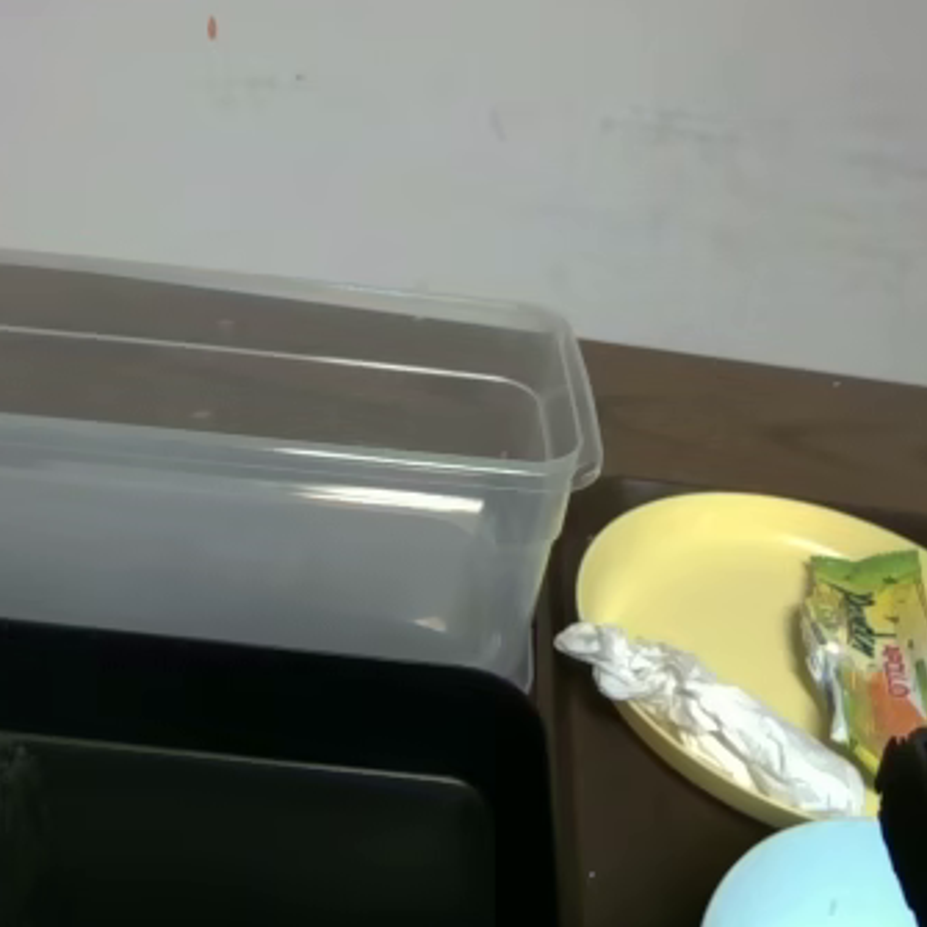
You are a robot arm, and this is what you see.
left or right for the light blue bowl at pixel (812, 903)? Right
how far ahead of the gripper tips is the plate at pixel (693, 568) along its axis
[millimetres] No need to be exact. About 262 millimeters
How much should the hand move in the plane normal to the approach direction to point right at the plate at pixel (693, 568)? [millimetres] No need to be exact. 102 millimeters right, 141 millimeters down
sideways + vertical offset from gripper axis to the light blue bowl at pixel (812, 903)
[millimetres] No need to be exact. 93 millimeters right, 133 millimeters down
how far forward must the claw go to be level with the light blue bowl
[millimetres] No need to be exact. About 88 millimeters
